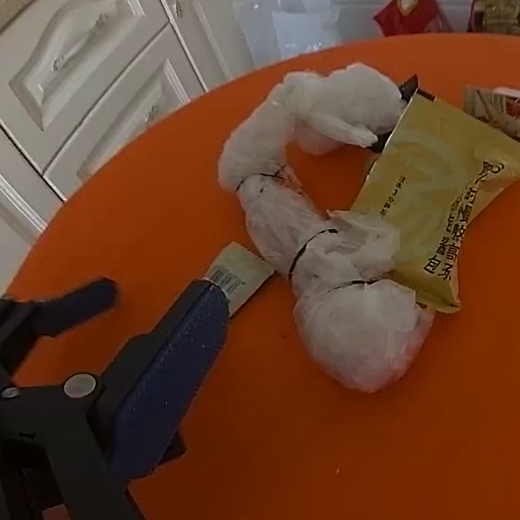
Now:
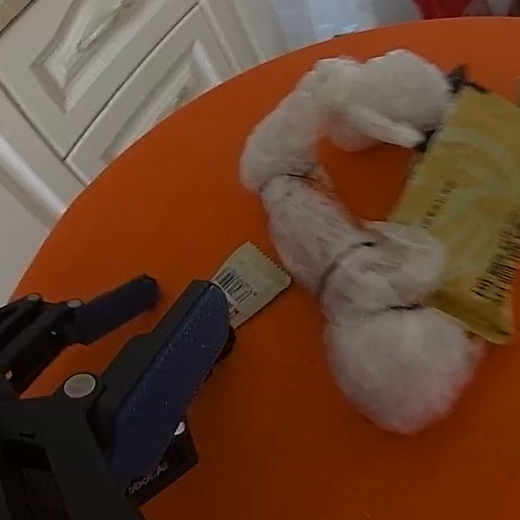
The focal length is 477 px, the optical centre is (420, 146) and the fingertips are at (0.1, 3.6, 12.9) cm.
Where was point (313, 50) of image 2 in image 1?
[279, 67]
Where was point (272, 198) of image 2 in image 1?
[247, 195]
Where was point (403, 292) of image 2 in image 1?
[363, 269]
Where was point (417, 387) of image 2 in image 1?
[377, 349]
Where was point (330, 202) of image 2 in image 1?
[299, 197]
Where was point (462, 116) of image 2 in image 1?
[413, 120]
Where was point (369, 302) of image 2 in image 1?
[333, 278]
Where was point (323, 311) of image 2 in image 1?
[293, 290]
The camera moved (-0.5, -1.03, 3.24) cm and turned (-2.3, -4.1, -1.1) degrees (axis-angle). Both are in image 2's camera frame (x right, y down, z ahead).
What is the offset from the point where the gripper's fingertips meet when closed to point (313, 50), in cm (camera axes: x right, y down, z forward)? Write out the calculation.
Match in image 1: (279, 67)
Lens distortion: small
Without the rotation = (279, 67) rotated by (2.3, 4.1, 1.1) degrees = (316, 46)
Parallax in y = 46 - 50 = -4 px, too small to triangulate
Depth: about 34.7 cm
Right of the camera: about -8.0 cm
Down from the camera: about -7.2 cm
Offset = (right, down, depth) - fingertips = (-8.0, -7.2, 34.7) - (0.1, 3.6, 12.9) = (-8.1, -10.8, 21.8) cm
Would the fingertips close on that exact spot? no
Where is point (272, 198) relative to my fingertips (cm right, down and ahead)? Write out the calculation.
Match in image 1: (247, 195)
Lens distortion: small
Without the rotation = (247, 195) rotated by (2.3, 4.1, 1.1) degrees = (284, 172)
Parallax in y = 172 - 198 = -26 px
Pixels from centre = 172 - 146 = 26 px
Depth = (focal length * move down - pixels from centre * move ahead) / parallax = (477 * (-1.03) - 26 * 3.24) / (-26) = (-491.31 - 84.24) / (-26) = -575.55 / (-26) = 22.1 cm
Right of the camera: about -7.1 cm
Down from the camera: about 2.5 cm
Offset = (right, down, depth) - fingertips = (-7.1, 2.5, 22.1) - (0.1, 3.6, 12.9) = (-7.2, -1.1, 9.2) cm
Would the fingertips close on that exact spot? no
